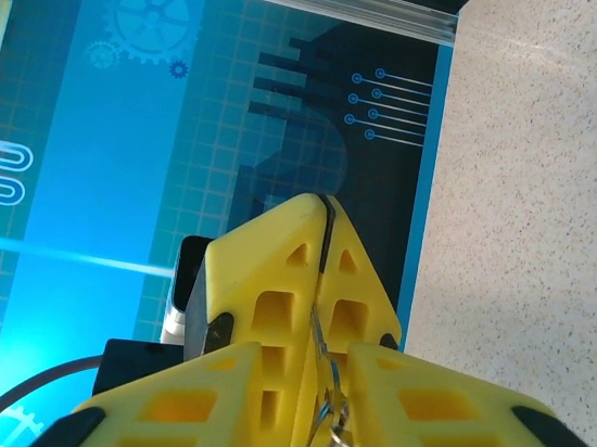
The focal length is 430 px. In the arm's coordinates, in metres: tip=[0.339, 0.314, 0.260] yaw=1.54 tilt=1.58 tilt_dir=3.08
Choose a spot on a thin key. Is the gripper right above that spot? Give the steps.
Thin key: pixel (317, 329)
Going straight down, the gripper lands at: (304, 362)
Error right in the picture: about 0.002 m
Error up in the picture: about 0.010 m
Picture right, in the arm's axes = (cos(yaw), sin(yaw)) = (cos(1.54), sin(1.54)) = (0.031, 1.000)
Picture up, in the arm's axes = (-sin(yaw), cos(yaw)) = (-1.000, 0.031)
Move = error right * picture right + error up * picture up = 0.002 * (0.031, 1.000) + 0.010 * (-1.000, 0.031) = (-0.010, 0.002) m
Goal = tip + move = (0.339, 0.314) + (-0.010, 0.002) = (0.329, 0.316) m
Length of the move = sqrt((-0.010)^2 + 0.002^2) = 0.010 m
Lined up (within 0.02 m)? 0.010 < 0.02, so yes
